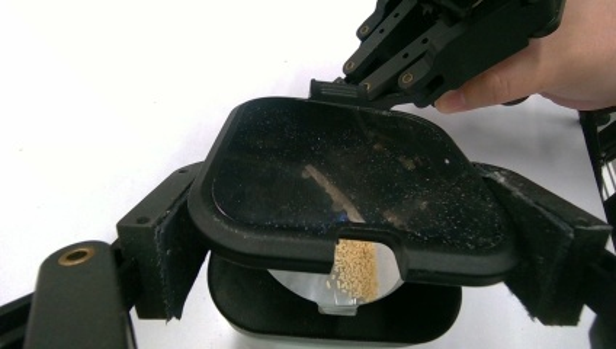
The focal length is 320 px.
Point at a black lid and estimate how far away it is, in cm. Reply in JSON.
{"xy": [324, 172], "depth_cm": 8.0}
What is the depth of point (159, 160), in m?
0.198
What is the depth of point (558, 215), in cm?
6.8
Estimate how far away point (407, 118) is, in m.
0.101
